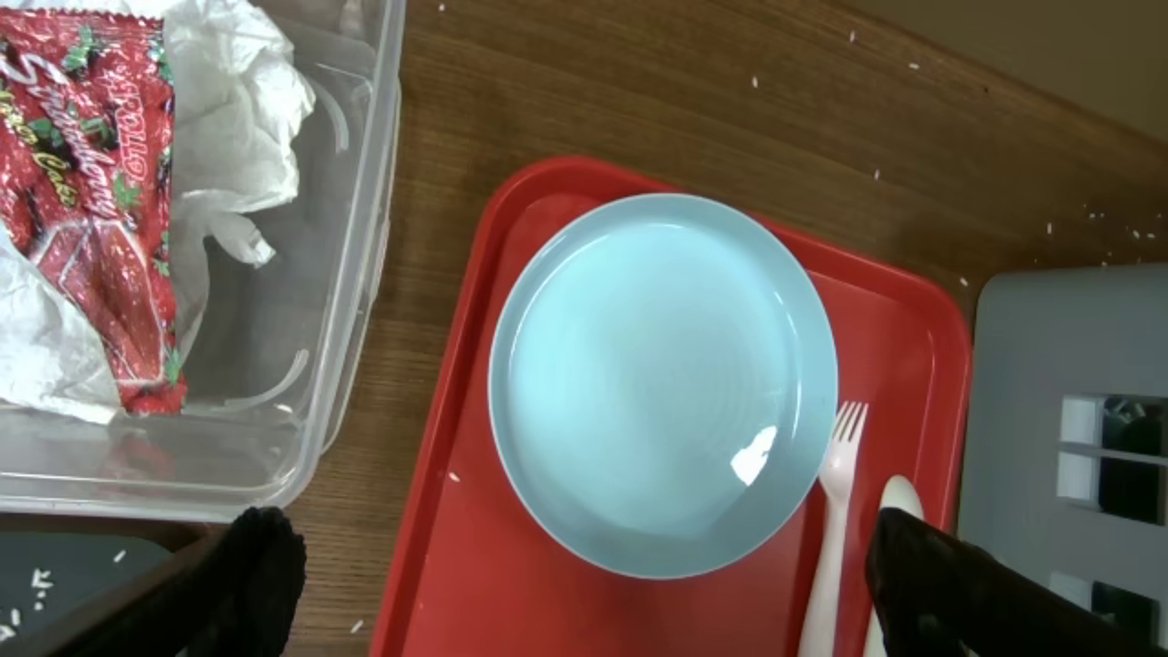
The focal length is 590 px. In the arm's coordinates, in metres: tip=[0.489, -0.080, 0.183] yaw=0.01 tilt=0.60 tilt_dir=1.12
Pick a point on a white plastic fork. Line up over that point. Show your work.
White plastic fork: pixel (836, 471)
Where the gripper would land: (464, 429)
Offset right in the picture ≈ 0.204 m
Offset up in the picture ≈ -0.026 m
Picture right, in the arm's axes = (cos(yaw), sin(yaw)) = (cos(0.01), sin(0.01)) = (1.000, 0.010)
Picture up, in the arm's axes = (-sin(yaw), cos(yaw)) = (-0.010, 1.000)
Move = offset right × picture right + offset up × picture up = 0.204 × (1.000, 0.010) + (-0.026) × (-0.010, 1.000) = (0.204, -0.024) m
New position = tip + move = (0.489, -0.080) + (0.204, -0.024) = (0.693, -0.104) m
Length of the move = √(0.204² + (-0.024)²) = 0.205 m
Lined up already (within 0.02 m)? 0.205 ≥ 0.02, so no
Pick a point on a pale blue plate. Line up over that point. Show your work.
Pale blue plate: pixel (663, 353)
Where the gripper would land: (464, 429)
Offset right in the picture ≈ 0.099 m
Offset up in the picture ≈ 0.038 m
Picture right, in the arm's axes = (cos(yaw), sin(yaw)) = (cos(0.01), sin(0.01)) = (1.000, 0.010)
Picture up, in the arm's axes = (-sin(yaw), cos(yaw)) = (-0.010, 1.000)
Move = offset right × picture right + offset up × picture up = 0.099 × (1.000, 0.010) + 0.038 × (-0.010, 1.000) = (0.099, 0.039) m
New position = tip + move = (0.489, -0.080) + (0.099, 0.039) = (0.588, -0.041) m
Length of the move = √(0.099² + 0.039²) = 0.106 m
Lined up already (within 0.02 m)? 0.106 ≥ 0.02, so no
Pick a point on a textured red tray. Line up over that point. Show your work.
Textured red tray: pixel (493, 594)
Where the gripper would land: (464, 429)
Offset right in the picture ≈ 0.016 m
Offset up in the picture ≈ -0.076 m
Picture right, in the arm's axes = (cos(yaw), sin(yaw)) = (cos(0.01), sin(0.01)) = (1.000, 0.010)
Picture up, in the arm's axes = (-sin(yaw), cos(yaw)) = (-0.010, 1.000)
Move = offset right × picture right + offset up × picture up = 0.016 × (1.000, 0.010) + (-0.076) × (-0.010, 1.000) = (0.017, -0.076) m
New position = tip + move = (0.489, -0.080) + (0.017, -0.076) = (0.506, -0.156) m
Length of the move = √(0.017² + (-0.076)²) = 0.078 m
Lined up already (within 0.02 m)? 0.078 ≥ 0.02, so no
